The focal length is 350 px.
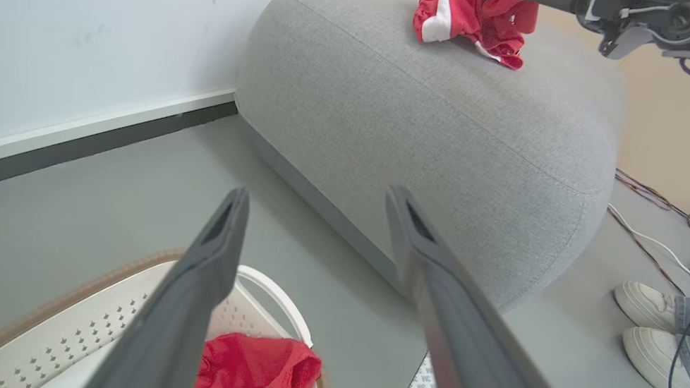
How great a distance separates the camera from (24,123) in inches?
17.51

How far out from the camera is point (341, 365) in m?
0.499

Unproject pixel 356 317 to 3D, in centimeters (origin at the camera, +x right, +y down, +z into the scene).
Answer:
(1.8, 20.1, 56.1)

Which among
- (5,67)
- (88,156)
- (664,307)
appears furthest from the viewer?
(664,307)

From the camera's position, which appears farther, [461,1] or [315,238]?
[315,238]

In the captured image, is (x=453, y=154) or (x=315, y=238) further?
(x=315, y=238)

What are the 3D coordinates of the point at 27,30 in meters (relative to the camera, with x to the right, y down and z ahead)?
(-0.404, -0.209, 0.383)

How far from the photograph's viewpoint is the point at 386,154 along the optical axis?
47.8 centimetres

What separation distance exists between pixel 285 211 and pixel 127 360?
59.9 centimetres

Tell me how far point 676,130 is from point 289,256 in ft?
4.624

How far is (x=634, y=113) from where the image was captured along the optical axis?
4.054 feet

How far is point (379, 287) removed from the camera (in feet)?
2.025

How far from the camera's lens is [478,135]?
43.5 centimetres

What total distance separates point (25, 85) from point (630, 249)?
1412 millimetres

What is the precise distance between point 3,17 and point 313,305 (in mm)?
564

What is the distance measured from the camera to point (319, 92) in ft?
1.670

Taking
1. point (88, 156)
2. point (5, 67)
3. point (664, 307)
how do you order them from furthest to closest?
1. point (664, 307)
2. point (88, 156)
3. point (5, 67)

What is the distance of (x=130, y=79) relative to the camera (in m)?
0.539

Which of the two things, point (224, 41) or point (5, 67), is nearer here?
point (5, 67)

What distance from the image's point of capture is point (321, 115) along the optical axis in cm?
51.7

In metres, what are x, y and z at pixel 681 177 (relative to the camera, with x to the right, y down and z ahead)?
(1.184, -0.058, 1.250)

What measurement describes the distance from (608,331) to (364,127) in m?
0.703

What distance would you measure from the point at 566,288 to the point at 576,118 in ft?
1.553
